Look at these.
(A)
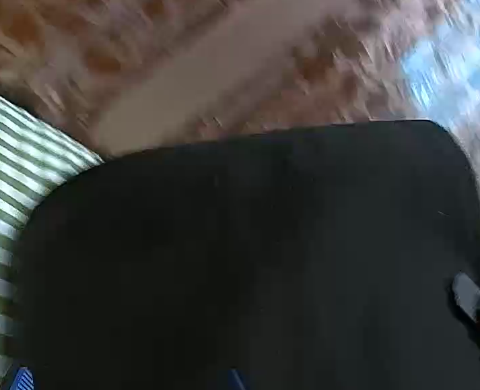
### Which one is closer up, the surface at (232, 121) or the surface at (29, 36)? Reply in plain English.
Of the surface at (232, 121) and the surface at (29, 36), the lower depth value goes to the surface at (29, 36).

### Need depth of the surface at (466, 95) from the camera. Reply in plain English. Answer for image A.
Looking through the camera, the surface at (466, 95) is about 64.4 cm away.

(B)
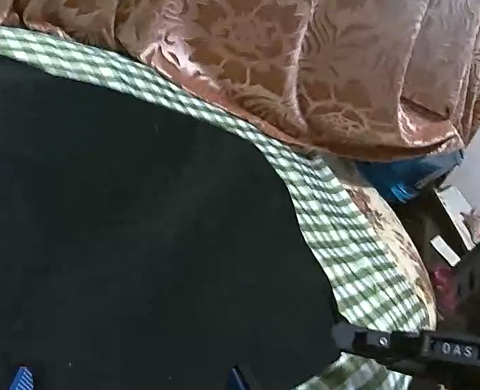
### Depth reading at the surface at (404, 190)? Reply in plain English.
The surface at (404, 190) is at a depth of 102.2 cm.

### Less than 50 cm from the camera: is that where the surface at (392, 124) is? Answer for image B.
no

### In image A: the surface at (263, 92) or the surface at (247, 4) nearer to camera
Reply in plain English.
Of the surface at (263, 92) and the surface at (247, 4), the camera is closer to the surface at (247, 4).

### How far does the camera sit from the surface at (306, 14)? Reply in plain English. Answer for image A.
The camera depth at the surface at (306, 14) is 48.7 cm.

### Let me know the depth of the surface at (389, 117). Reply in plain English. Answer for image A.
Measured from the camera, the surface at (389, 117) is 64.6 cm away.

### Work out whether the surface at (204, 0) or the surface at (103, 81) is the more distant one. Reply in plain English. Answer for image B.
Of the surface at (204, 0) and the surface at (103, 81), the one farther from the camera is the surface at (204, 0).

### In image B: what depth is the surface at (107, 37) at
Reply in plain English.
Along the camera's viewing axis, the surface at (107, 37) is 56.6 cm out.

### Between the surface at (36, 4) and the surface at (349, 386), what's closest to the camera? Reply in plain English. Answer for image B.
Of the surface at (36, 4) and the surface at (349, 386), the one in front from the camera's view is the surface at (349, 386).

